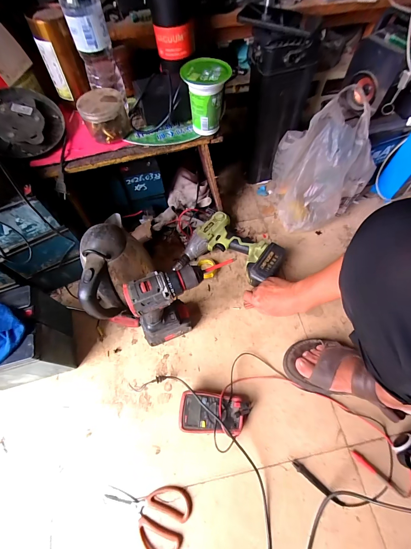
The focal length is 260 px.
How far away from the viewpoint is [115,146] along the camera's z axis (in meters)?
0.529

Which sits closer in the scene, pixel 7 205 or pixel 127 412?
pixel 7 205

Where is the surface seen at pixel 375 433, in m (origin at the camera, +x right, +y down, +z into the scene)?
(0.356, 0.332, 0.544)

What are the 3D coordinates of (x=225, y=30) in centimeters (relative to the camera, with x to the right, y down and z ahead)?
(4.7, -56.7, 60.6)

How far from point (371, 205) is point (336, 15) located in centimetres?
50.5

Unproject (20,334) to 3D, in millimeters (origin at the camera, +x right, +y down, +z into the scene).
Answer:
(-341, 111, 478)

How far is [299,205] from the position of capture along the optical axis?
0.706 metres

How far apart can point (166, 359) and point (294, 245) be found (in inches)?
18.93

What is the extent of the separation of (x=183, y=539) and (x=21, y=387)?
46.5 cm

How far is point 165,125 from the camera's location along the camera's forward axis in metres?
0.543

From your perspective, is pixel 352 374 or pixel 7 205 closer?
pixel 7 205

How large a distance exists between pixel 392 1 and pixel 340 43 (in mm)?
120

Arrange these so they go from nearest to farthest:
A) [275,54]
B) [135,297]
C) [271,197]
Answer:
[135,297]
[275,54]
[271,197]

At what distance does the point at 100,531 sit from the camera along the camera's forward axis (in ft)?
1.599

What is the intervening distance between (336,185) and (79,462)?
874 millimetres

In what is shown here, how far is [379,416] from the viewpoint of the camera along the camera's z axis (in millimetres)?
556

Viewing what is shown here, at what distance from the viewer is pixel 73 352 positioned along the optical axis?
2.057ft

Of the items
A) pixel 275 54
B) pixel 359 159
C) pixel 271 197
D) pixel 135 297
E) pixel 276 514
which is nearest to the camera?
pixel 135 297

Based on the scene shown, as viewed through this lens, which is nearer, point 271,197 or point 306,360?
point 306,360

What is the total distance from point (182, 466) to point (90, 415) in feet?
0.745

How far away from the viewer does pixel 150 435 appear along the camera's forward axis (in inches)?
21.81

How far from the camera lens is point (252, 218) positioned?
2.628ft

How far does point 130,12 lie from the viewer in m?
0.556
